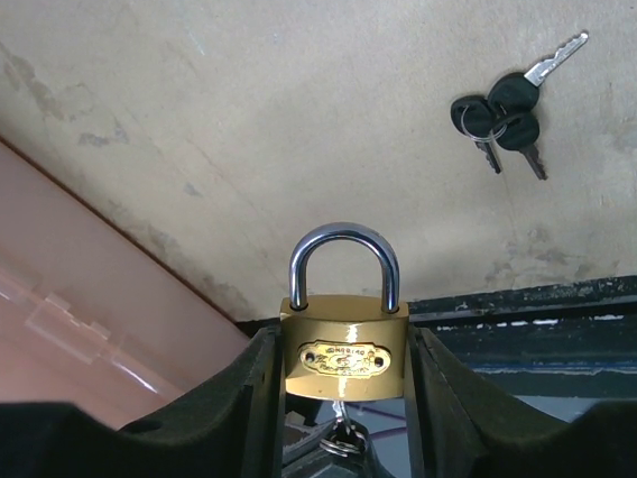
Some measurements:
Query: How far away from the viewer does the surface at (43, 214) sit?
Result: I'd say 49.0 cm.
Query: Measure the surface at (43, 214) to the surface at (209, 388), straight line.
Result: Just about 46.8 cm.
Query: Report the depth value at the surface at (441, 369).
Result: It's 9.9 cm away.
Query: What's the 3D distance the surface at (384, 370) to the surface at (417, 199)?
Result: Estimated: 20.4 cm.
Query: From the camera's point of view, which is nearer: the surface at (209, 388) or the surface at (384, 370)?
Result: Looks like the surface at (209, 388).
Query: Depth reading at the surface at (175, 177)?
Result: Maybe 42.3 cm.
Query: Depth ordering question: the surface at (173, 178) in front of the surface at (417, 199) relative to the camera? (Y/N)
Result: N.
